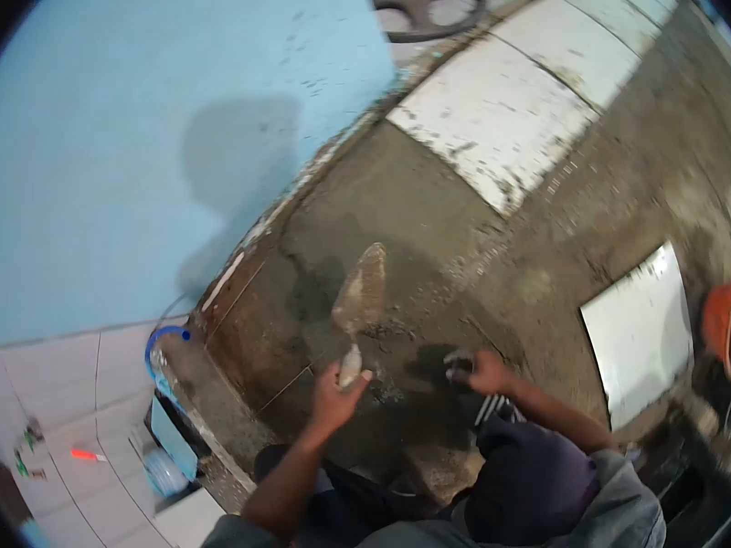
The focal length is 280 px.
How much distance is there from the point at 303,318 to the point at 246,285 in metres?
0.202

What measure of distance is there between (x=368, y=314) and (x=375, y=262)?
0.097 metres

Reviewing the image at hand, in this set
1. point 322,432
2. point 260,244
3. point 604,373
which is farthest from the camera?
point 260,244

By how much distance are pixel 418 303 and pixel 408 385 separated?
212 millimetres

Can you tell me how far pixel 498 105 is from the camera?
0.494 metres

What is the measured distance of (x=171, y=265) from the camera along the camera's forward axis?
59.8cm

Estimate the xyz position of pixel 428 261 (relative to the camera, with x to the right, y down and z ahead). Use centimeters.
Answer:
(12.9, -2.6, 56.9)

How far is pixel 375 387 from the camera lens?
66.1 cm

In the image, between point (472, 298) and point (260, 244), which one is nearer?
point (472, 298)

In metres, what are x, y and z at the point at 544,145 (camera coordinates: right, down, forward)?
(0.379, -0.276, 0.467)

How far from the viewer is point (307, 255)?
65.7 cm

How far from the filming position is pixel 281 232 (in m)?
0.711

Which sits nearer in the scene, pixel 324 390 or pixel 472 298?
pixel 324 390

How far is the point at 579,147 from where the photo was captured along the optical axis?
0.451 meters

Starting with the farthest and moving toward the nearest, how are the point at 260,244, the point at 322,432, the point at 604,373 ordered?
the point at 260,244 → the point at 604,373 → the point at 322,432

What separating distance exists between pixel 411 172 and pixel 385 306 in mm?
289

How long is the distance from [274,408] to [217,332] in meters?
0.310

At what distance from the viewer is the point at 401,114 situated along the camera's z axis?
0.566m

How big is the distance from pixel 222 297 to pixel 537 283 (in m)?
0.860

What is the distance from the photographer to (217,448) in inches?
23.29

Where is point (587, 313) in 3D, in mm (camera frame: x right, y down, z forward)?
(489, 86, 477)

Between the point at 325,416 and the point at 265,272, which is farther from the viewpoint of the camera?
the point at 265,272

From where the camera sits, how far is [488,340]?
576 millimetres
